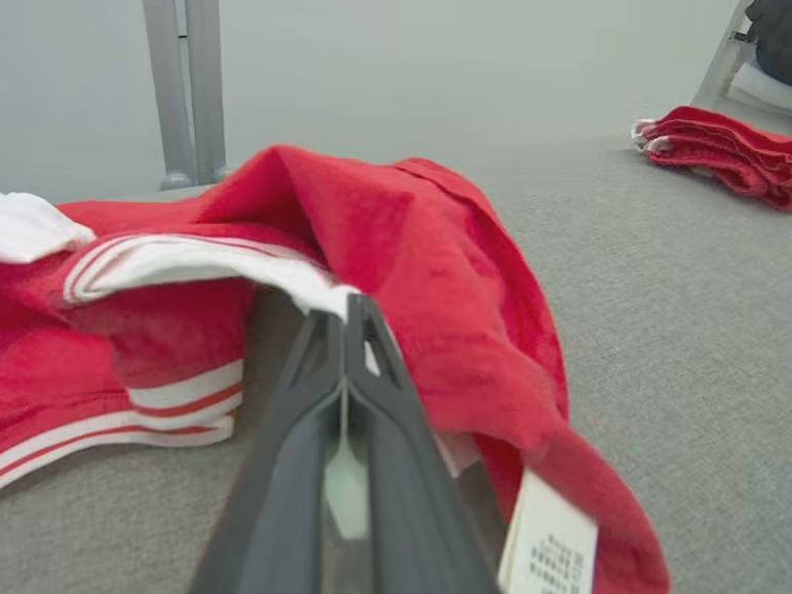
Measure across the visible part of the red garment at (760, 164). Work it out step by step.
Real span ~ 4.9 cm
Edges: (749, 196), (772, 133)
Span in pixels = sqrt((772 - 749)**2 + (196 - 133)**2) = 67 px
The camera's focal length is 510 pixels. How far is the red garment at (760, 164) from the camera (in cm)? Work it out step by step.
Depth = focal length * real span / span in pixels = 510 * 4.9 / 67 = 37.3 cm
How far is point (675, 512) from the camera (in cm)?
17.4
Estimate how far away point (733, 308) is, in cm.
27.3
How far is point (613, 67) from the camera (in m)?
0.85
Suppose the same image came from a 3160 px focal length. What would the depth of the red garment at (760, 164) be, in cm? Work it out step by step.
Depth = focal length * real span / span in pixels = 3160 * 4.9 / 67 = 231.1 cm
